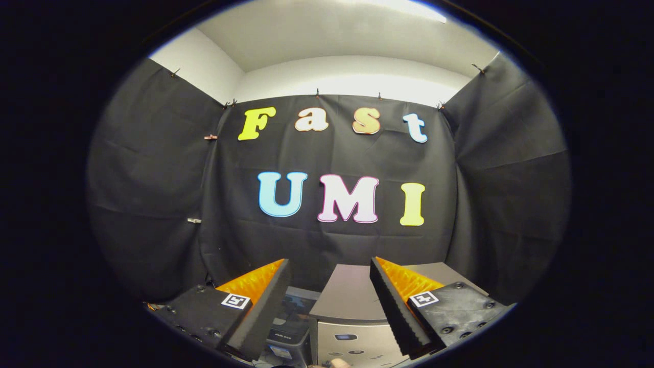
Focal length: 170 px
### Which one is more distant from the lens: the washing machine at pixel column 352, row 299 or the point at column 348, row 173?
The point at column 348, row 173, by depth.

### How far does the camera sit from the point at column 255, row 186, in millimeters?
Close to 1032 mm.

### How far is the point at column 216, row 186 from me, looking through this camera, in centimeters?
Roughly 103.0 cm from the viewpoint.

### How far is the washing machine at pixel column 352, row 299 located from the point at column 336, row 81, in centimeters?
Roughly 168.4 cm in a straight line.

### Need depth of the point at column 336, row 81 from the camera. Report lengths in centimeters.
Somewhere near 121.1 cm.

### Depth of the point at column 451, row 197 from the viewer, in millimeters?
Its depth is about 913 mm.

